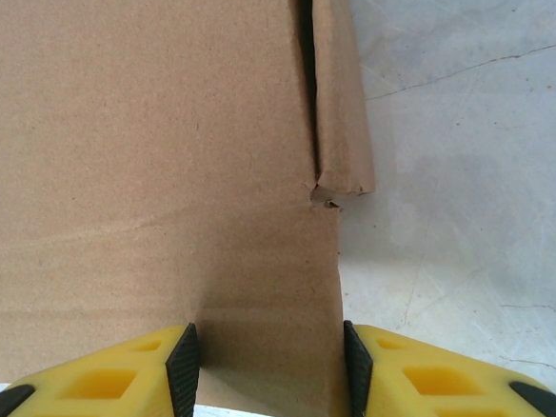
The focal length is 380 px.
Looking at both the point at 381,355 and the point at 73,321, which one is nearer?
the point at 381,355

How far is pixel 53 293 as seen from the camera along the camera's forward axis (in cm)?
13.2

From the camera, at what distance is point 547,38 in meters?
0.105

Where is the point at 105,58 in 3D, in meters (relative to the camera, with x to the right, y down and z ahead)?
(-0.056, -0.049, 0.118)

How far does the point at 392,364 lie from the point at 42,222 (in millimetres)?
128

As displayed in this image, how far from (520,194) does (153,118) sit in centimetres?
10.9

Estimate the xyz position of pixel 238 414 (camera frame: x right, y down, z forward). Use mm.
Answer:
(-16, 83, 150)

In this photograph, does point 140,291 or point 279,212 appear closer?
point 279,212

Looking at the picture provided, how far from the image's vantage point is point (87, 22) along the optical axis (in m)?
0.122

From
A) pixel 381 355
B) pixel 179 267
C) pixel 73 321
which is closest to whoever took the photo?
pixel 381 355

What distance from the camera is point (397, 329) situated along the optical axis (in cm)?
12.4

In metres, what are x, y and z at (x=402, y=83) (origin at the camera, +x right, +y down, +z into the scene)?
(0.039, -0.040, 0.120)

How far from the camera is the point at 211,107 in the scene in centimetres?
9.9

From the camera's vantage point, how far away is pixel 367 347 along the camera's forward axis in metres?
0.076

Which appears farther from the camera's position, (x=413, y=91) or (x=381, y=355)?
(x=413, y=91)

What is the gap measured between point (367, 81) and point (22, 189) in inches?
5.26

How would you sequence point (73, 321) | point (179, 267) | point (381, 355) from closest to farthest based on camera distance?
point (381, 355) → point (179, 267) → point (73, 321)

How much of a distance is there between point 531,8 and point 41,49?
0.160 meters

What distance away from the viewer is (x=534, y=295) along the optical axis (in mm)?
109

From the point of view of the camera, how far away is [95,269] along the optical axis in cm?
12.1

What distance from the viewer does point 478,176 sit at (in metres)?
0.113

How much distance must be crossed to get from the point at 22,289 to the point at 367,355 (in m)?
0.137
